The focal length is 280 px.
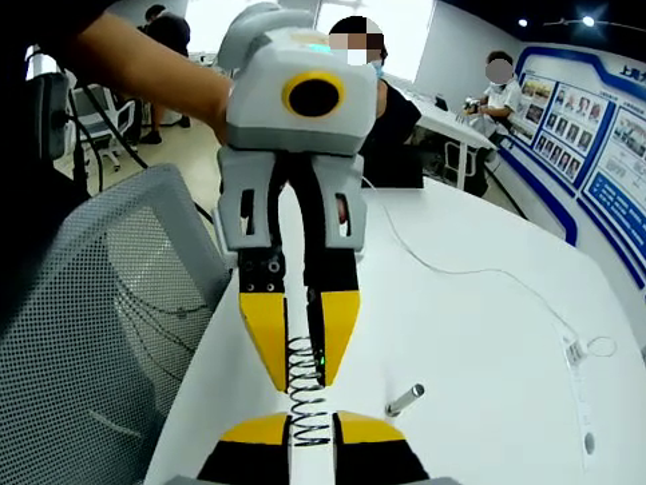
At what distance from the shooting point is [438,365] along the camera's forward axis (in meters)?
0.29

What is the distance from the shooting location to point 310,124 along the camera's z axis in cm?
13.4

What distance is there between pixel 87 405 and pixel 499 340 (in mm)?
508

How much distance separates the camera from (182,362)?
277mm

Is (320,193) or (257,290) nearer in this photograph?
(257,290)

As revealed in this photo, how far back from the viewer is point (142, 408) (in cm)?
21.5

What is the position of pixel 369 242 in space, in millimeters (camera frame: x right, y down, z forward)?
(75, -1, 449)

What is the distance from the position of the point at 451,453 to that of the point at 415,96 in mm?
3445

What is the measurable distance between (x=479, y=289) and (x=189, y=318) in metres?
0.44

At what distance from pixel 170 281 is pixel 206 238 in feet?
0.21

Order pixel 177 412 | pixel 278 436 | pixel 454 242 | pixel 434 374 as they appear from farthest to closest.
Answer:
pixel 454 242
pixel 434 374
pixel 177 412
pixel 278 436

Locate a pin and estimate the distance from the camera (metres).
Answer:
(405, 401), 0.213 metres

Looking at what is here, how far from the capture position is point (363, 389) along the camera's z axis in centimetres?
25.5

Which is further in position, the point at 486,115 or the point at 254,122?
the point at 486,115

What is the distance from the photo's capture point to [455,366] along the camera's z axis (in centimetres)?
29.3

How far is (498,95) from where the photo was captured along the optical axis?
195.0 centimetres

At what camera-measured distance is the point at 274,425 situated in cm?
8.1

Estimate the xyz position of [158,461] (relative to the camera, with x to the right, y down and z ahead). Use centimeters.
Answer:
(-14.2, 18.2, 15.5)
